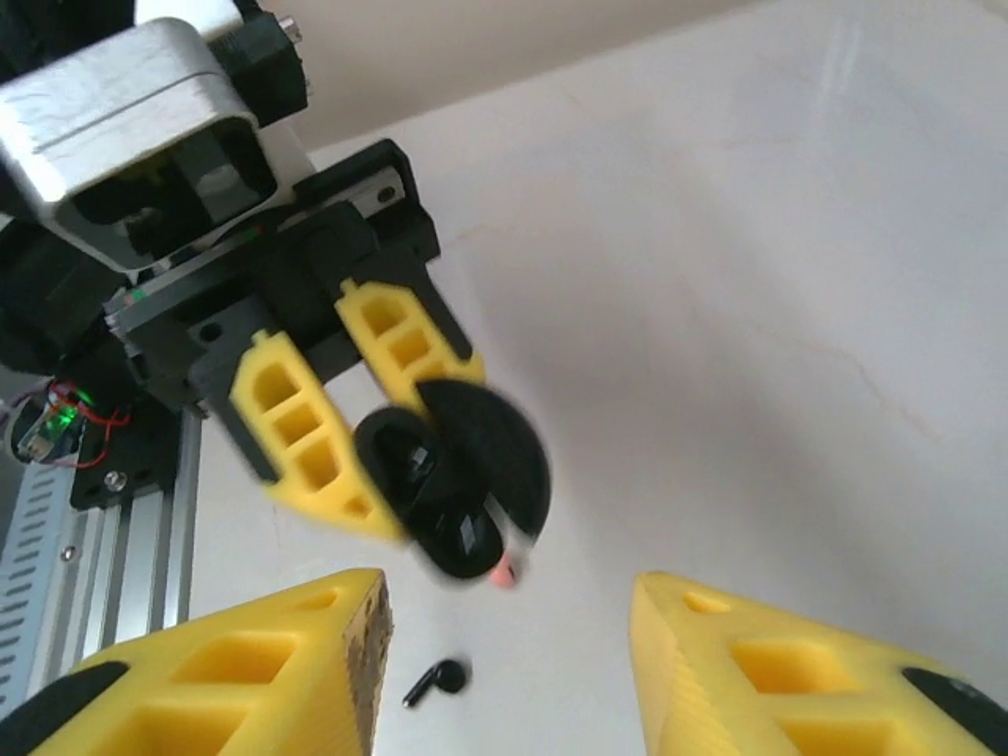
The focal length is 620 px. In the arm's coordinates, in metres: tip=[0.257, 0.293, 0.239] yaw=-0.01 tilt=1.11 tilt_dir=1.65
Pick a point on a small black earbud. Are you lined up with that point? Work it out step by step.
Small black earbud: pixel (449, 676)
Spot straight below the gripper: (594, 750)
Error right in the image ~ -0.066 m
Error up in the image ~ 0.031 m
Image right, in the arm's axes = (cos(yaw), sin(yaw)) = (cos(-0.01), sin(-0.01)) = (1.000, -0.010)
Image up, in the arm's axes = (-sin(yaw), cos(yaw)) = (0.010, 1.000)
Move = error right * image right + error up * image up = -0.066 * (1.000, -0.010) + 0.031 * (0.010, 1.000) = (-0.066, 0.032) m
Goal = tip + move = (0.257, 0.293) + (-0.066, 0.032) = (0.191, 0.325) m
Distance to move = sqrt((-0.066)**2 + 0.032**2) = 0.073 m
Lined up (within 0.02 m)? 0.073 >= 0.02, so no
